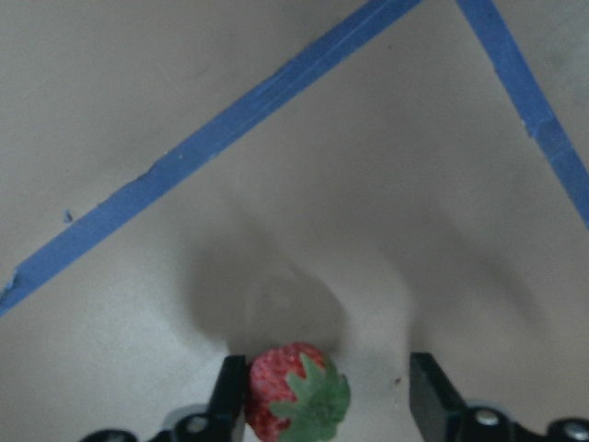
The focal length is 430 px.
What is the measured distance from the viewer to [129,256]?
145mm

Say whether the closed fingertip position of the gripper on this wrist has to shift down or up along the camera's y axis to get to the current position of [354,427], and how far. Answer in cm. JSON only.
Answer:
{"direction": "down", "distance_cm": 2.0}

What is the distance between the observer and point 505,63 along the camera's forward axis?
5.58 inches

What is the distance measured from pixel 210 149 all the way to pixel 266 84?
0.092 ft

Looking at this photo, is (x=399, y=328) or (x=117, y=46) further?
(x=399, y=328)

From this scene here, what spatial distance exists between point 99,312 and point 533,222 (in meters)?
0.155

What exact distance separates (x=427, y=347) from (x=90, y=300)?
121 mm

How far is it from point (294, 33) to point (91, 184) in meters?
0.082

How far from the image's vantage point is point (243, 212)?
0.476ft

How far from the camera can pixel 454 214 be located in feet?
0.490

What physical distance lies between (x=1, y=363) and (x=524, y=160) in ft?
0.640

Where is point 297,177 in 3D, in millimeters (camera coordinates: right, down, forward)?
(1, -15, 144)

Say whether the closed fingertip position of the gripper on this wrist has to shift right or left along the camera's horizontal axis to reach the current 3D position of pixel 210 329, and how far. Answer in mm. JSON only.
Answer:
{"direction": "left", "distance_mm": 42}

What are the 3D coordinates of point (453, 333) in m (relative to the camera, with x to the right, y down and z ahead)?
(0.058, 0.041, 0.157)

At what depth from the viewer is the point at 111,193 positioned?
0.142 meters

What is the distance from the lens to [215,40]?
136 millimetres

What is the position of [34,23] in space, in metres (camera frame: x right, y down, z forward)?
(-0.081, -0.062, 0.132)

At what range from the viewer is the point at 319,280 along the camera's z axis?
150 mm

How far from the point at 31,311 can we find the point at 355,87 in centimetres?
13.4

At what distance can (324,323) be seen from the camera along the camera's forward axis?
6.03 inches

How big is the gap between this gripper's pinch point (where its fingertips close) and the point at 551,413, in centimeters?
8.9

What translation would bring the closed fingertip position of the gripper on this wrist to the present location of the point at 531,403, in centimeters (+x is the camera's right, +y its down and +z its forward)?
(7.8, 1.2, 0.3)

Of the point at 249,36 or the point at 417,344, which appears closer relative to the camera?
the point at 249,36

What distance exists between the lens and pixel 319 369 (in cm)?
13.5
